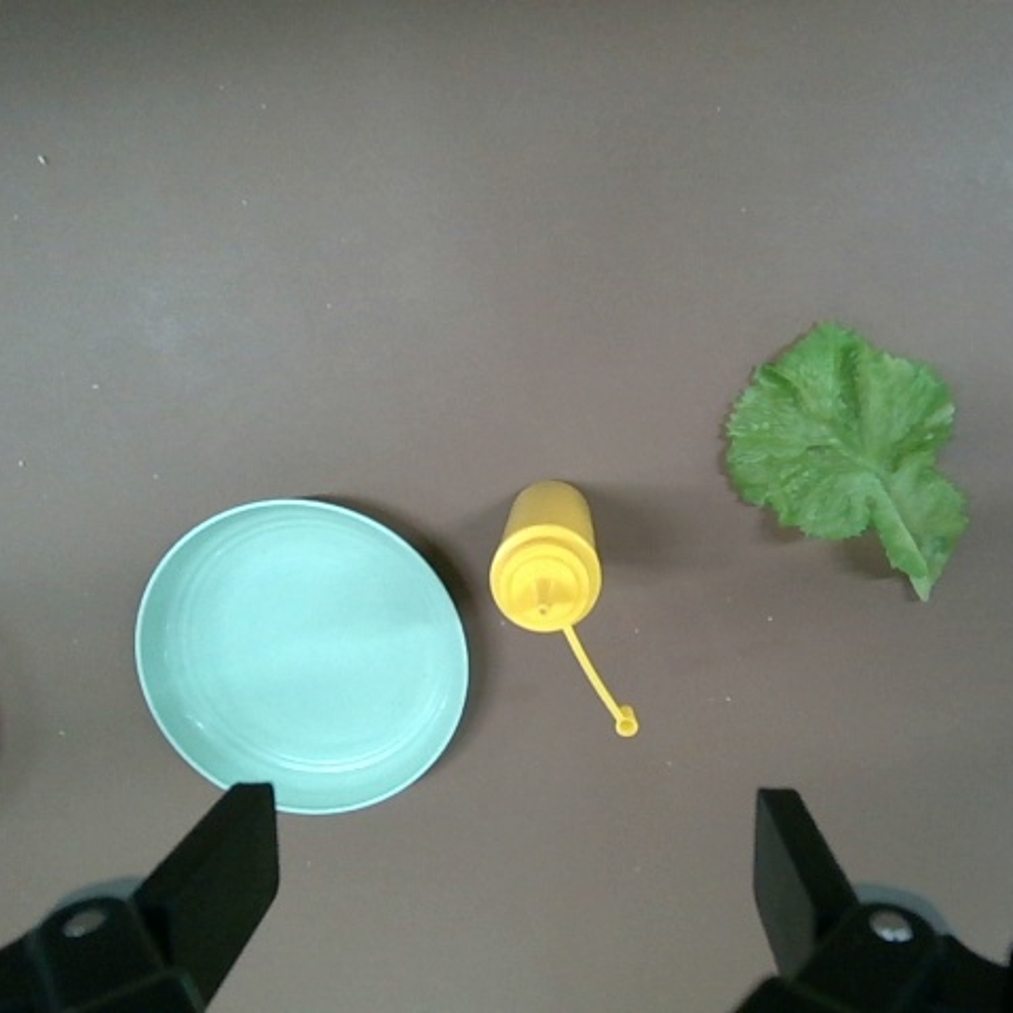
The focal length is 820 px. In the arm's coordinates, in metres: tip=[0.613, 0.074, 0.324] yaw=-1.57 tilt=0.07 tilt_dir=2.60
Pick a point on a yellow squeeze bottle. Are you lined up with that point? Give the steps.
Yellow squeeze bottle: at (545, 564)
Spot straight below the gripper: (561, 580)
Gap right in the image ≈ -0.006 m
Gap up in the image ≈ 0.007 m
Image right, in the arm's axes = (cos(yaw), sin(yaw)) = (cos(-1.57), sin(-1.57)) = (0.001, -1.000)
Image up, in the arm's axes = (-sin(yaw), cos(yaw)) = (1.000, 0.001)
Move = gap right × image right + gap up × image up = -0.006 × (0.001, -1.000) + 0.007 × (1.000, 0.001) = (0.007, 0.006) m
Target = tip + move = (0.613, 0.074) + (0.007, 0.006) = (0.620, 0.080) m
Length of the move = √(0.007² + 0.006²) = 0.009 m
Lined up (within 0.02 m)? 0.009 < 0.02, so yes
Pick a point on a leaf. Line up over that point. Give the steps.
Leaf: at (841, 423)
Spot straight below the gripper: (561, 580)
Gap right in the image ≈ 0.153 m
Gap up in the image ≈ 0.054 m
Image right, in the arm's axes = (cos(yaw), sin(yaw)) = (cos(-1.57), sin(-1.57)) = (0.001, -1.000)
Image up, in the arm's axes = (-sin(yaw), cos(yaw)) = (1.000, 0.001)
Move = gap right × image right + gap up × image up = 0.153 × (0.001, -1.000) + 0.054 × (1.000, 0.001) = (0.054, -0.153) m
Target = tip + move = (0.613, 0.074) + (0.054, -0.153) = (0.667, -0.079) m
Length of the move = √(0.054² + (-0.153)²) = 0.162 m
Lined up before moving (within 0.02 m)? 0.162 ≥ 0.02, so no
